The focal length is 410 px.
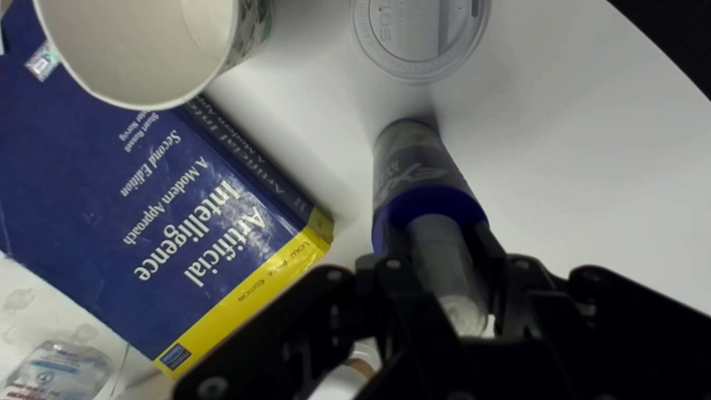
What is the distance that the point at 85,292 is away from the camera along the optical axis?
30.6 cm

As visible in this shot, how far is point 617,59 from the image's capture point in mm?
263

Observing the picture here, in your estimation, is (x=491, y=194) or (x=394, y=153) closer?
(x=394, y=153)

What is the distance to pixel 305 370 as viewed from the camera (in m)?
0.103

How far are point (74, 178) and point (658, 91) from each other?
1.284ft

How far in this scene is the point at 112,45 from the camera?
19.3 centimetres

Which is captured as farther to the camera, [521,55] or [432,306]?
[521,55]

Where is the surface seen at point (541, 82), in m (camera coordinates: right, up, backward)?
(0.121, 0.079, -0.270)

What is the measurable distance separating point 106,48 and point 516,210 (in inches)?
10.83

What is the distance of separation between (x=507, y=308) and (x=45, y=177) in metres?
0.298

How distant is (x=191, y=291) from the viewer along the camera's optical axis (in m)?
0.300

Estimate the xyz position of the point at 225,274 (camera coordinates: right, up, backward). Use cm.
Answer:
(-9.6, -5.2, -29.2)

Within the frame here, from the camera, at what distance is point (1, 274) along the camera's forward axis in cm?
36.4

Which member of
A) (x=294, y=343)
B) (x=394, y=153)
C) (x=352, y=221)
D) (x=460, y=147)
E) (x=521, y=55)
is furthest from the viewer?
(x=352, y=221)

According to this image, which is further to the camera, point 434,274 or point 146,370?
point 146,370

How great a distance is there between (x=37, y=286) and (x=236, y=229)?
23.1cm

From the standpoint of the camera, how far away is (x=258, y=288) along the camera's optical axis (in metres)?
0.294

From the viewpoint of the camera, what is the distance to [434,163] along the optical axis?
19.3cm

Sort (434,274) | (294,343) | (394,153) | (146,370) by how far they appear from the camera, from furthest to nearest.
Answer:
(146,370) → (394,153) → (434,274) → (294,343)

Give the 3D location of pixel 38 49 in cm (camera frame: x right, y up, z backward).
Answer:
(-18.8, 8.9, -23.9)

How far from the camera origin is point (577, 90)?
0.890 feet

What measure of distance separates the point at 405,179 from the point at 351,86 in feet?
0.384

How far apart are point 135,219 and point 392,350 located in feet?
0.792
